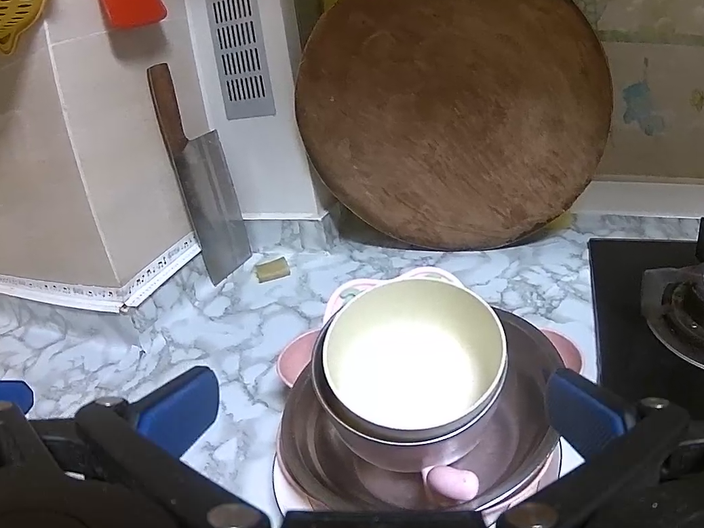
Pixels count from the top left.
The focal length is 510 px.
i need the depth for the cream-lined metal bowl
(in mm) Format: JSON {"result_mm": 322}
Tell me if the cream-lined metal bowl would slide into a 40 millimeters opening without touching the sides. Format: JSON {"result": false}
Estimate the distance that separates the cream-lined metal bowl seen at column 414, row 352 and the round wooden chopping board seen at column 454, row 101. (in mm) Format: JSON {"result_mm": 335}
